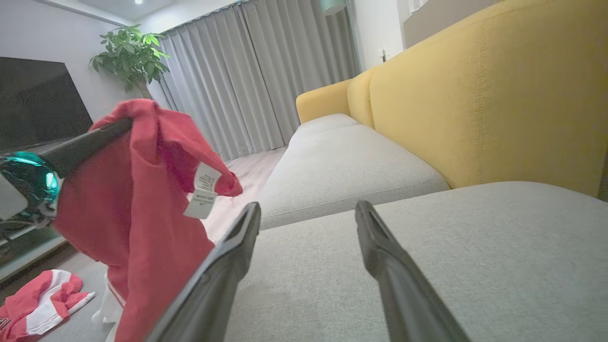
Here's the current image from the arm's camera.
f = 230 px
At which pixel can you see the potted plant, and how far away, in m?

(128, 57), 2.59 m

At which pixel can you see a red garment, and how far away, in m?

(142, 213), 0.22 m

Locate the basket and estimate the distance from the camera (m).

I can't spot any basket.

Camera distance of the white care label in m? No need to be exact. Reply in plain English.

It's 0.25 m away.

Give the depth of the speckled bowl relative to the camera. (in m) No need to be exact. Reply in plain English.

No speckled bowl in view, so I can't say.

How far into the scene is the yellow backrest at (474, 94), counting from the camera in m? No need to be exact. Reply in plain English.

About 0.47 m.

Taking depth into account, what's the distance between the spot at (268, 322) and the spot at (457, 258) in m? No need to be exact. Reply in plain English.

approx 0.22 m

